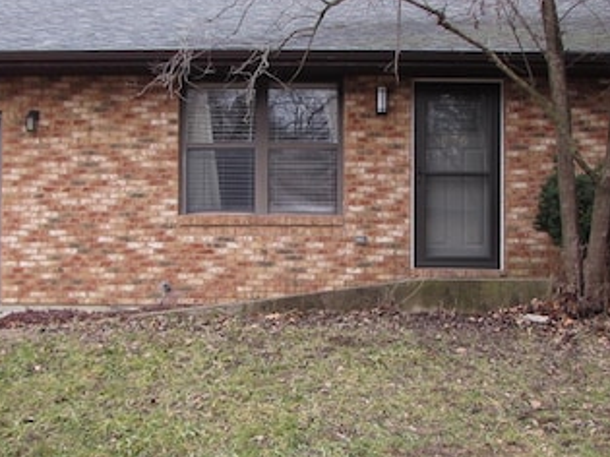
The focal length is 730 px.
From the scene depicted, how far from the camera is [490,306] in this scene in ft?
24.3

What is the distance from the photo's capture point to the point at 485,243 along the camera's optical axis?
8.72 m

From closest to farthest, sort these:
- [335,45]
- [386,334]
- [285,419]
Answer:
[285,419]
[386,334]
[335,45]

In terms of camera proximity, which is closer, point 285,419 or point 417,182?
point 285,419

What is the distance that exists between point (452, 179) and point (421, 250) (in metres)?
0.94

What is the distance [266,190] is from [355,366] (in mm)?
3754

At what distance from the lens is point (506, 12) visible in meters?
8.60

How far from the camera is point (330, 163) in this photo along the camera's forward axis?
343 inches

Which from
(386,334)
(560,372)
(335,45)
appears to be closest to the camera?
(560,372)

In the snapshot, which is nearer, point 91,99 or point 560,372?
point 560,372

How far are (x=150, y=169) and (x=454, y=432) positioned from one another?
17.8 feet

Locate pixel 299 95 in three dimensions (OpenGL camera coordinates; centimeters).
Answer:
(-7, 159, -877)

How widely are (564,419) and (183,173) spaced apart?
18.0ft

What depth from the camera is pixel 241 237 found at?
8487mm

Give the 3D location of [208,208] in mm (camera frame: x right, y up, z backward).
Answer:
(-1155, 241, -8649)

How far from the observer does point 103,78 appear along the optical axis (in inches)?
337

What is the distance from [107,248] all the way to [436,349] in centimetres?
437

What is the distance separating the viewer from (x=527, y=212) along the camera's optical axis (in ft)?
28.2

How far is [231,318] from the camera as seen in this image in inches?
271

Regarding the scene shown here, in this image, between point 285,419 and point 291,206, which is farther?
point 291,206

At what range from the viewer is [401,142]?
862 cm

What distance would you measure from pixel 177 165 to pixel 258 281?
5.46 ft

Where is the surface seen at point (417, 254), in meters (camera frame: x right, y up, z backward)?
(1.32, -0.31, -8.65)
